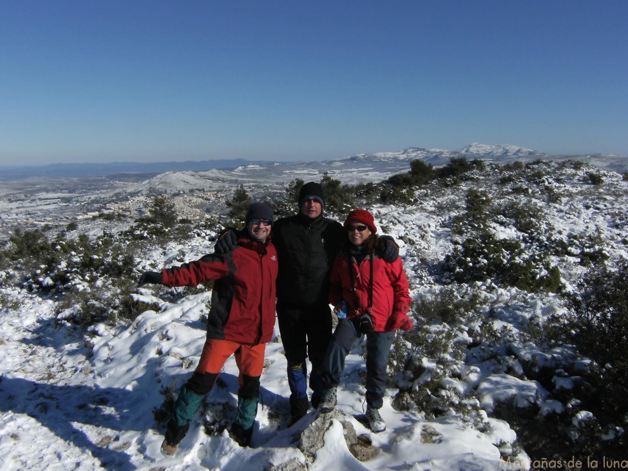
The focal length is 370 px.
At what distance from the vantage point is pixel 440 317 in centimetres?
553

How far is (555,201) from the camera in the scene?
47.2ft

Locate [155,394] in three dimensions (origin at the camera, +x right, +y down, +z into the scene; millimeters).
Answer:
(-1644, 1644, 3787)

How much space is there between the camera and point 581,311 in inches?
174

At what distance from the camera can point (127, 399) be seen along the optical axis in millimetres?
3898

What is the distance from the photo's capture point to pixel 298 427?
2.93 m

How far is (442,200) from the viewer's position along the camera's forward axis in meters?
15.1

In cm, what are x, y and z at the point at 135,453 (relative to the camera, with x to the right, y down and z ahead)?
(-150, 183, 306)

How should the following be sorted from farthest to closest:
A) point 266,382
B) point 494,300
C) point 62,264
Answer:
point 62,264
point 494,300
point 266,382

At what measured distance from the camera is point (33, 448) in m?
3.15

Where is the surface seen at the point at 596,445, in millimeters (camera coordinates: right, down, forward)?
(2252, 1676, 2944)

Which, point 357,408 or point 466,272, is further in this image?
point 466,272

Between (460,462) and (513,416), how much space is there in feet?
3.94

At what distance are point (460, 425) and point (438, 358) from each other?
1.11m

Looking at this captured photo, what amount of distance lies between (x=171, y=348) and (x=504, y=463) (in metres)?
3.73

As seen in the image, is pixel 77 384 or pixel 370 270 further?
pixel 77 384

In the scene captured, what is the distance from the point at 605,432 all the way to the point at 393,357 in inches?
74.0

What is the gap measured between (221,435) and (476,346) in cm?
322

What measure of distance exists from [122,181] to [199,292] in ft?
126

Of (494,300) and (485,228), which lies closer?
(494,300)

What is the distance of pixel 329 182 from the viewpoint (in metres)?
16.4

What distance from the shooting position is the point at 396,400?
3.57 meters

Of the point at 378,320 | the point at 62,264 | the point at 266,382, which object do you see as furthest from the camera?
the point at 62,264
